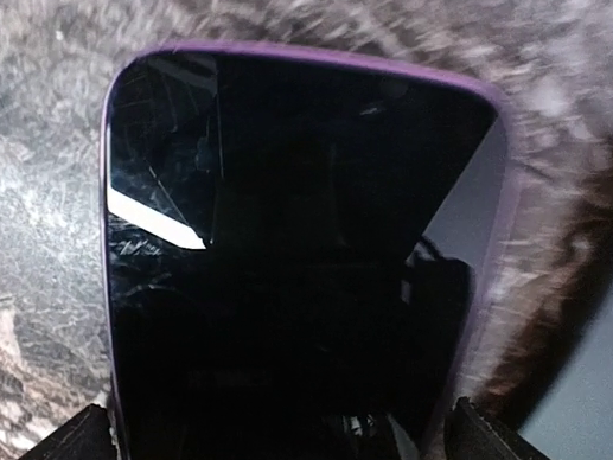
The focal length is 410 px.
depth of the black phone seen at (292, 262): 8.0 centimetres
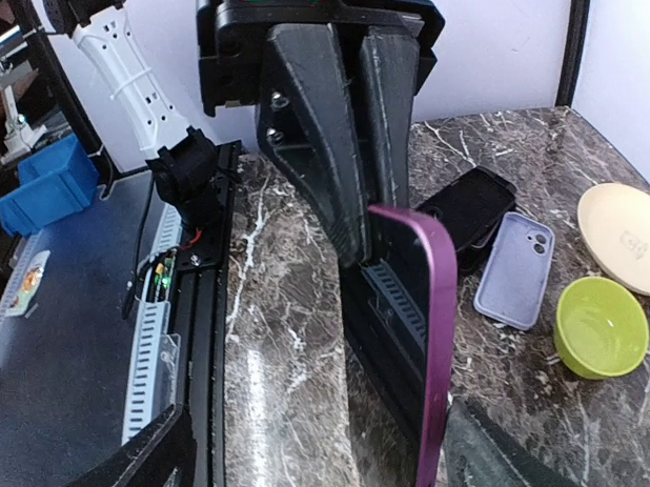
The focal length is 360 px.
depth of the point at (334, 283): 42.6 centimetres
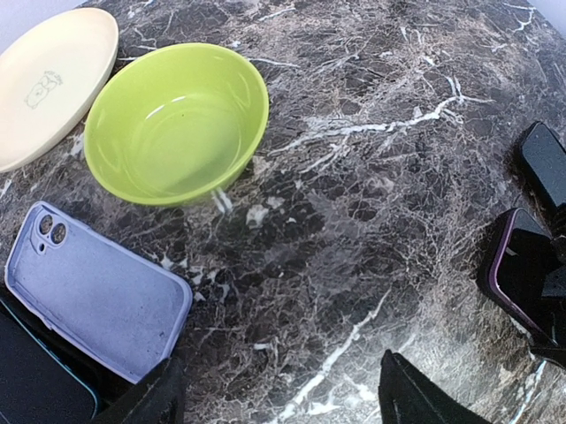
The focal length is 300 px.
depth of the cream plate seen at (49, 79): 22.7 centimetres
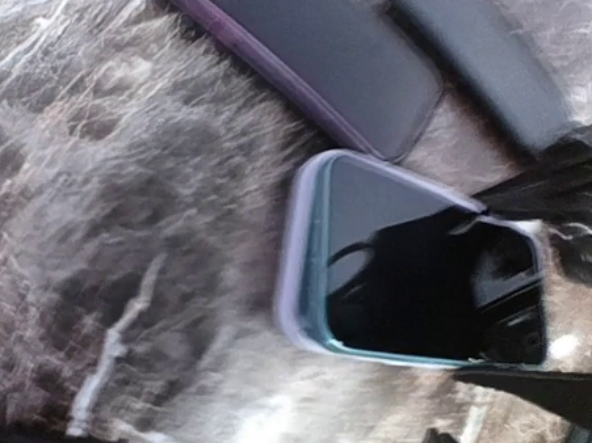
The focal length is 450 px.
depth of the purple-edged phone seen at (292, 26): 17.4 centimetres
